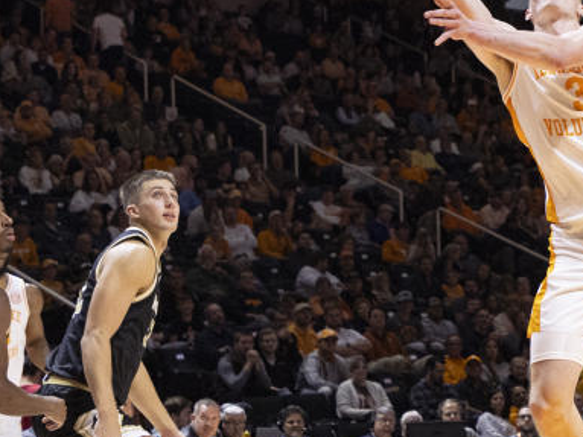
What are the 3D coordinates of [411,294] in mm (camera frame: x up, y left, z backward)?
(-812, -1281, -17160)

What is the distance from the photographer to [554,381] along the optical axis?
5.40 m

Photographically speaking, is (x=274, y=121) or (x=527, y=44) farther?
(x=274, y=121)

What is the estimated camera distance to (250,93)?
20.5m

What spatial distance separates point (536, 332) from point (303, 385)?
898 cm

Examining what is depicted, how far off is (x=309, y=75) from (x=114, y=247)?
15165 millimetres

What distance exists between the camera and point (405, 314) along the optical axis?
16.4m

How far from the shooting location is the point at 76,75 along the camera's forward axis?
1855 centimetres

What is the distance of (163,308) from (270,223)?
260 cm

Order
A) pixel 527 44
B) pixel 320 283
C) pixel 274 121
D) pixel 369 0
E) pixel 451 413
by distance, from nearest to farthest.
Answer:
pixel 527 44, pixel 451 413, pixel 320 283, pixel 274 121, pixel 369 0

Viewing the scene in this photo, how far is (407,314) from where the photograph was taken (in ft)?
53.9

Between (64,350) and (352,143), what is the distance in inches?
555

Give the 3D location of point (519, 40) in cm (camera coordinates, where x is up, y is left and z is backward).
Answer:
(58, -75, -526)

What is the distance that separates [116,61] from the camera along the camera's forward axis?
19.7m

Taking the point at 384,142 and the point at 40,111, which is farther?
the point at 384,142

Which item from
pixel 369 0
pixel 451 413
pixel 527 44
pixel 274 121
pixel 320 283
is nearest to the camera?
pixel 527 44

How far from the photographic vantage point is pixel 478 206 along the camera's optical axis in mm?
19927

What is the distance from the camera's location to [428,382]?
48.7 feet

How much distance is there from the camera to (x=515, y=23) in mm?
25451

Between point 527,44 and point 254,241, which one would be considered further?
point 254,241

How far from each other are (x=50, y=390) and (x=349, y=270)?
10.8 metres

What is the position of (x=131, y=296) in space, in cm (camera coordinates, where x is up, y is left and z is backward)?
(-29, 59, -604)

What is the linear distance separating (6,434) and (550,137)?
4.60 m
